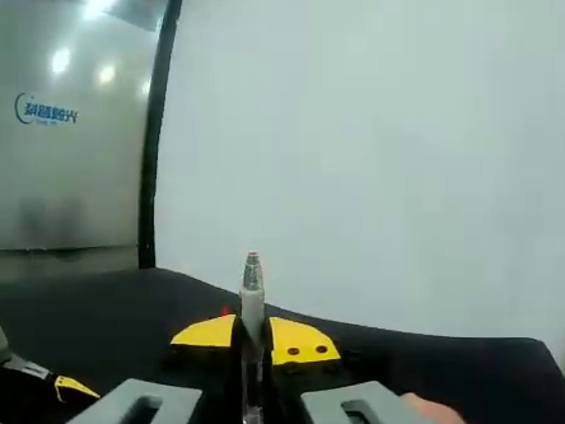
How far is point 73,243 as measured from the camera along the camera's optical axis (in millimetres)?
713

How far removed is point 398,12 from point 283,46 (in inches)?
13.35

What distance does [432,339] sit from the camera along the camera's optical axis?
1.493 ft

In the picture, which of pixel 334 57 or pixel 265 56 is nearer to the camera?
pixel 334 57

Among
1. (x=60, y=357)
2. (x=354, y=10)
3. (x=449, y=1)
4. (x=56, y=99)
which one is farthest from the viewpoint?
(x=56, y=99)

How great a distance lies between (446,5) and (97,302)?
1.129 metres

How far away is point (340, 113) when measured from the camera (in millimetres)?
583

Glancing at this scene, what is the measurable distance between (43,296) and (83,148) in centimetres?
51.7

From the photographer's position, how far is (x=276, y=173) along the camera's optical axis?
67.5 centimetres

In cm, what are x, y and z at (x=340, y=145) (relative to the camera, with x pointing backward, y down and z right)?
(-58.6, -14.8, 13.3)

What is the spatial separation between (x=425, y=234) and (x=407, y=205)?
72 mm

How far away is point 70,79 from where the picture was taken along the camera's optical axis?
2.043ft

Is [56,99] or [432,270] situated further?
[56,99]

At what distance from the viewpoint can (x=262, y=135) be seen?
2.277ft

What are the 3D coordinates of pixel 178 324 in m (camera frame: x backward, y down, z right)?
(-0.516, 0.247, -0.218)

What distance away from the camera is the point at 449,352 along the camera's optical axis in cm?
39.0

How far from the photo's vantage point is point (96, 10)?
2.030 feet

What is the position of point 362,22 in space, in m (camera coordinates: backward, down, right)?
(-0.531, -0.467, 0.213)

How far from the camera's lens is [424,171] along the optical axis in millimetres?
494

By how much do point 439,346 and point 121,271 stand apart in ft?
3.133

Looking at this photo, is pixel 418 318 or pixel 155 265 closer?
pixel 418 318

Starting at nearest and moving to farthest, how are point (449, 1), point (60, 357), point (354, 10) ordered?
point (60, 357)
point (449, 1)
point (354, 10)

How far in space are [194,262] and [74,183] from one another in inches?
19.76
